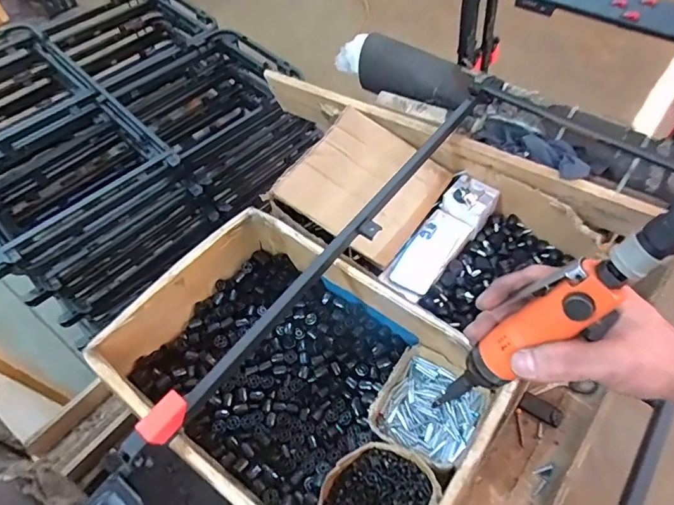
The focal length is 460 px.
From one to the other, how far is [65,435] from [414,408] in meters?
0.624

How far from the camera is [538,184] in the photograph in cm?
83.7

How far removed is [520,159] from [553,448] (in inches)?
20.16

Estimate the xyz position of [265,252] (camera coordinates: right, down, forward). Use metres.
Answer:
(-0.137, 0.001, 0.889)

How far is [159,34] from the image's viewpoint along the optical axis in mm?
2129

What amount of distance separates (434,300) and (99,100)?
132.5 centimetres

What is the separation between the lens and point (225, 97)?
199.1 cm

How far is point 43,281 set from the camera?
1.249 metres

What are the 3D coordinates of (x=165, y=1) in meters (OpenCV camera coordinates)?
(-0.718, -1.058, 1.972)

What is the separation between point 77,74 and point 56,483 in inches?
58.23

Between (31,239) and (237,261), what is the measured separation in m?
0.700

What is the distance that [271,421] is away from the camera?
2.479 ft

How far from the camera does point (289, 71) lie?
159.4cm

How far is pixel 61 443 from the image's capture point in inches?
33.24

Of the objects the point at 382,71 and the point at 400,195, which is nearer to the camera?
the point at 400,195

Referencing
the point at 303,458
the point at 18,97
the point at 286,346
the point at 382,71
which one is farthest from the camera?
the point at 18,97

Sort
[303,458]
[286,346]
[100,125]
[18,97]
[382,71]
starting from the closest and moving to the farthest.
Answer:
[303,458], [286,346], [382,71], [100,125], [18,97]

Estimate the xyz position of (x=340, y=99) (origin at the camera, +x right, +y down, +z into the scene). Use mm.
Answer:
(9, -323, 964)

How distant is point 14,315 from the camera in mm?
1740

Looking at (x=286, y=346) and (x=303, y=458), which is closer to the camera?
(x=303, y=458)

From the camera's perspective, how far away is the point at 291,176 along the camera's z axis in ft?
2.899

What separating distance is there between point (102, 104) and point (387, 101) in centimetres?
100.3

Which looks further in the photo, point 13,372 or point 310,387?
point 13,372
